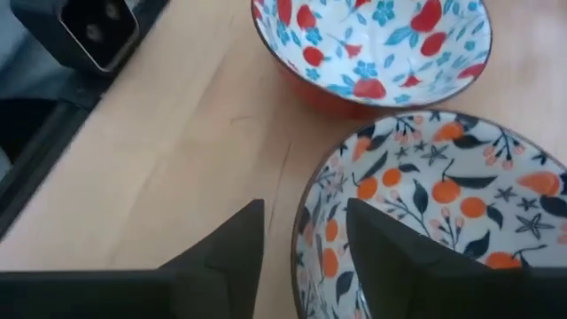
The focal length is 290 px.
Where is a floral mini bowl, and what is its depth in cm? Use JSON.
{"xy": [384, 53], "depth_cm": 18.8}
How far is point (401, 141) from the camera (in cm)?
12.2
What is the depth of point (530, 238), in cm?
11.6
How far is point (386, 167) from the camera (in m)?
0.129
